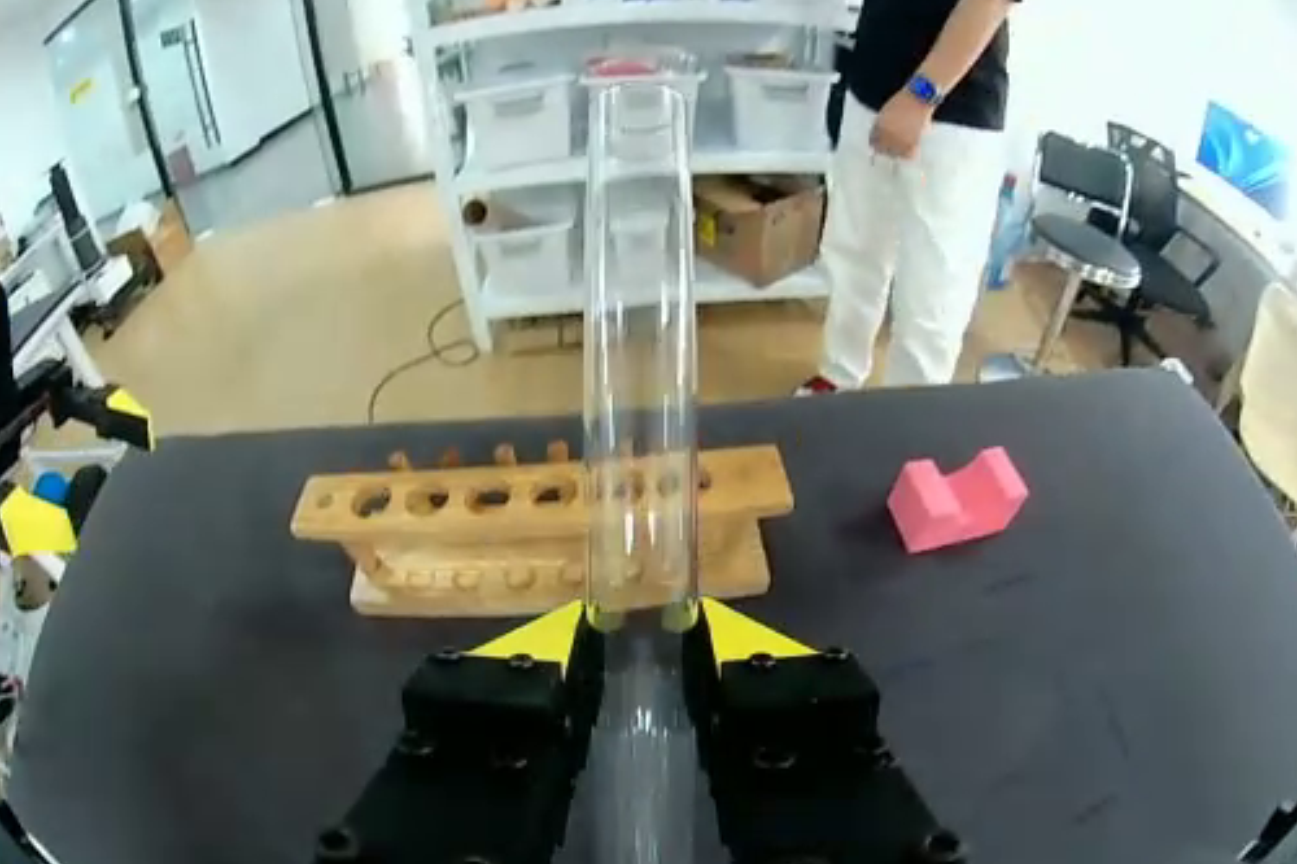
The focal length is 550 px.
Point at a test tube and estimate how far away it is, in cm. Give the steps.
Position in the image: (636, 224)
Edges: (590, 522), (696, 522)
Size in pixels = 696 - 590 = 106 px
True size: about 1.9 cm
Depth = focal length * true size / size in pixels = 550 * 1.9 / 106 = 9.9 cm
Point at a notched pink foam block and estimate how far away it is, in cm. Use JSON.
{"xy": [966, 504], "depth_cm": 30.5}
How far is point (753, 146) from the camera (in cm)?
136.2
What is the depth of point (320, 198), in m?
2.957
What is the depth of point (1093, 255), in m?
1.057
